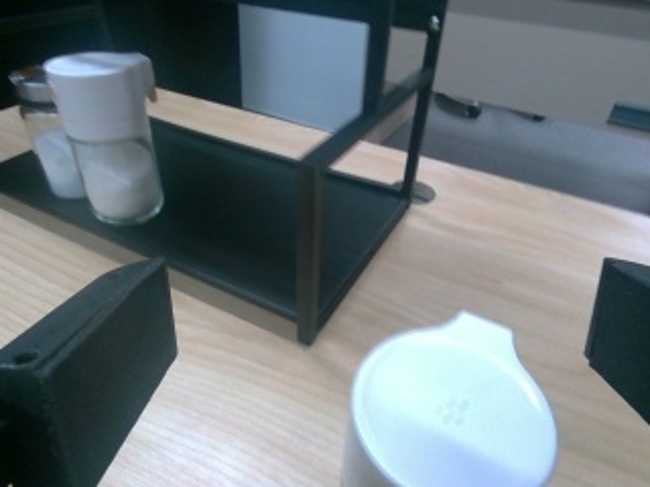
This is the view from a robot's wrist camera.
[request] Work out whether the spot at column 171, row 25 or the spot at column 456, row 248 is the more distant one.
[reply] the spot at column 171, row 25
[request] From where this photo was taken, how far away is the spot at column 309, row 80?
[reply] 159.4 cm
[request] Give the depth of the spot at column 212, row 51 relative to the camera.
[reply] 156.0 cm
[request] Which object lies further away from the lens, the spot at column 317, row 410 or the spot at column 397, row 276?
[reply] the spot at column 397, row 276
